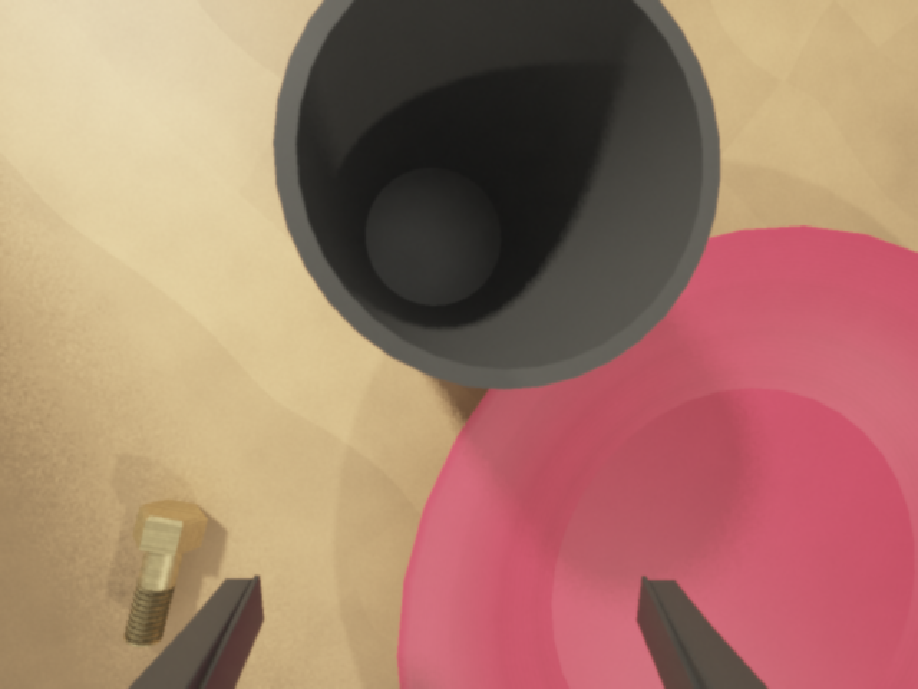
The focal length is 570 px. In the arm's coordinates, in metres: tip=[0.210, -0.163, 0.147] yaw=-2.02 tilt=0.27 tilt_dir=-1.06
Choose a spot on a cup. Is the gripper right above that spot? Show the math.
Cup: pixel (498, 178)
Spot straight below the gripper: (410, 466)
Gap right in the image ≈ 0.023 m
Gap up in the image ≈ 0.084 m
Image right, in the arm's axes = (cos(yaw), sin(yaw)) = (cos(-2.02), sin(-2.02)) = (-0.434, -0.901)
Image up, in the arm's axes = (-sin(yaw), cos(yaw)) = (0.901, -0.434)
Move = gap right × image right + gap up × image up = 0.023 × (-0.434, -0.901) + 0.084 × (0.901, -0.434) = (0.066, -0.057) m
New position = tip + move = (0.210, -0.163) + (0.066, -0.057) = (0.276, -0.220) m
Length of the move = √(0.066² + (-0.057)²) = 0.087 m
Lined up (within 0.02 m)? 0.087 ≥ 0.02, so no
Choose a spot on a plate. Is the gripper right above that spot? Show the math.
Plate: pixel (694, 488)
Spot straight below the gripper: (410, 466)
Gap right in the image ≈ 0.093 m
Gap up in the image ≈ -0.009 m
Image right, in the arm's axes = (cos(yaw), sin(yaw)) = (cos(-2.02), sin(-2.02)) = (-0.434, -0.901)
Image up, in the arm's axes = (-sin(yaw), cos(yaw)) = (0.901, -0.434)
Move = gap right × image right + gap up × image up = 0.093 × (-0.434, -0.901) + (-0.009) × (0.901, -0.434) = (-0.048, -0.080) m
New position = tip + move = (0.210, -0.163) + (-0.048, -0.080) = (0.162, -0.243) m
Length of the move = √((-0.048)² + (-0.080)²) = 0.093 m
Lined up (within 0.02 m)? 0.093 ≥ 0.02, so no
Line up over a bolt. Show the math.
Bolt: pixel (161, 563)
Spot straight below the gripper: (410, 466)
Gap right in the image ≈ -0.067 m
Gap up in the image ≈ -0.020 m
Image right, in the arm's axes = (cos(yaw), sin(yaw)) = (cos(-2.02), sin(-2.02)) = (-0.434, -0.901)
Image up, in the arm's axes = (-sin(yaw), cos(yaw)) = (0.901, -0.434)
Move = gap right × image right + gap up × image up = -0.067 × (-0.434, -0.901) + (-0.020) × (0.901, -0.434) = (0.011, 0.069) m
New position = tip + move = (0.210, -0.163) + (0.011, 0.069) = (0.221, -0.094) m
Length of the move = √(0.011² + 0.069²) = 0.070 m
Lined up to begin with (within 0.02 m)? 0.070 ≥ 0.02, so no
